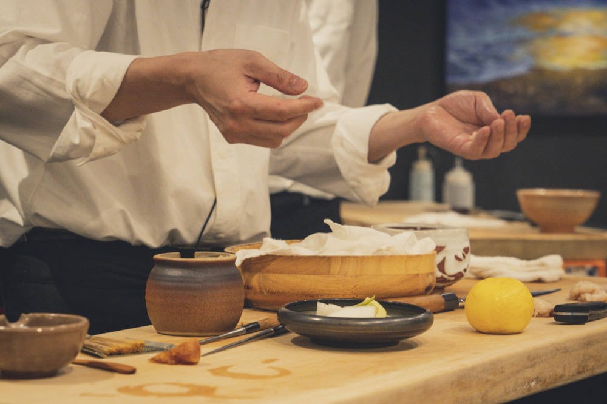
Query: How far does the small ceramic bowl at column 445, row 247 extend at its longest in feet?
Result: 0.4 ft
Query: Hey, which is nearer the camera, the small ceramic bowl at column 445, row 247 or the black ceramic plate?
Result: the black ceramic plate
Query: Determine the distance from the white linen cloth at column 345, row 244 to the wooden-handled utensil at column 447, row 299. In feet, please.
Result: 0.5 ft
